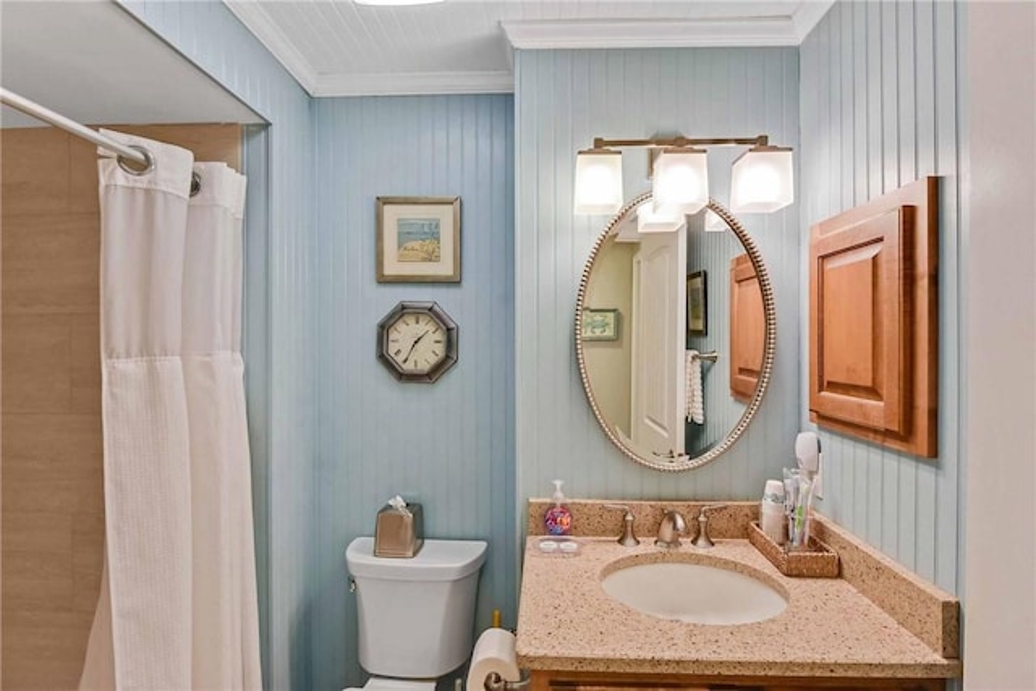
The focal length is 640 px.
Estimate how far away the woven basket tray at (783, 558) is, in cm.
158.6
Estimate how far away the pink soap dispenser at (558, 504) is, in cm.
183.2
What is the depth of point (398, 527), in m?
2.088
